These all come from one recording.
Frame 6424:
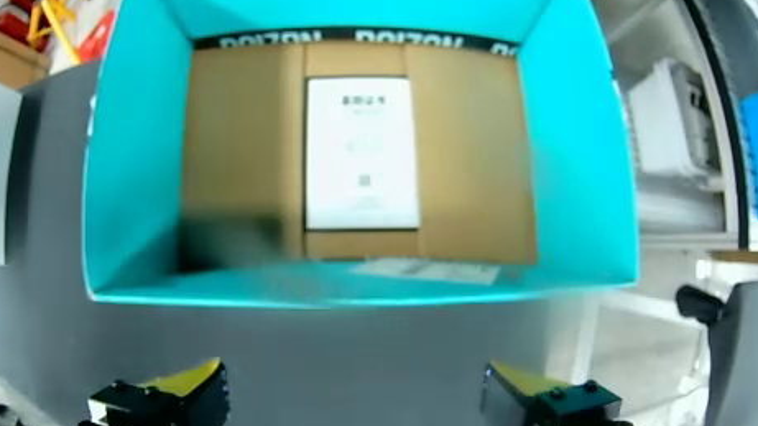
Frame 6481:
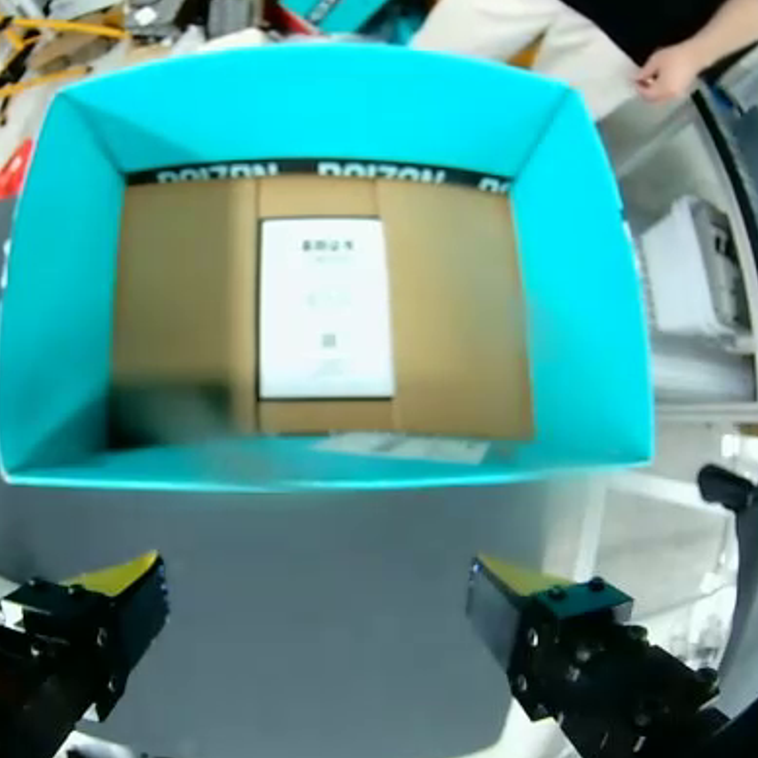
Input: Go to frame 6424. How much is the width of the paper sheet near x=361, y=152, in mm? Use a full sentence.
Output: The paper sheet near x=361, y=152 is approximately 111 millimeters in width.
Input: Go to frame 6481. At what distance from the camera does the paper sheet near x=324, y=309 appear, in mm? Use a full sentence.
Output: The depth of the paper sheet near x=324, y=309 is 345 millimeters.
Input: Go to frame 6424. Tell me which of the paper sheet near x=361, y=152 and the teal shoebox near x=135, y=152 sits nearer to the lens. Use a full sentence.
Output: Of the paper sheet near x=361, y=152 and the teal shoebox near x=135, y=152, the shallower in depth is the teal shoebox.
